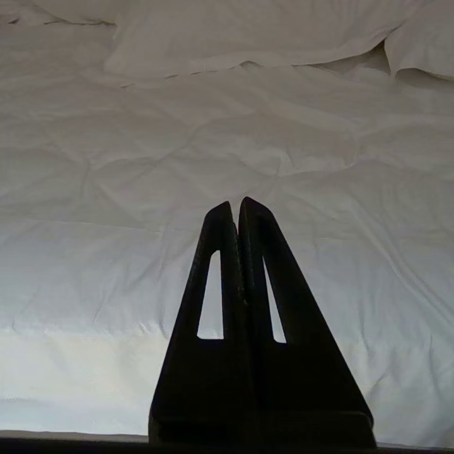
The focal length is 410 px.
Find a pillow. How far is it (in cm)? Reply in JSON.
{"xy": [181, 36], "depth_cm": 90.3}
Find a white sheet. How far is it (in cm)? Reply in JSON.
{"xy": [1, 210], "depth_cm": 60.3}
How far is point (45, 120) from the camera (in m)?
0.79
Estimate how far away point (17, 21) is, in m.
1.18
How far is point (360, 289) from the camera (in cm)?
49.3
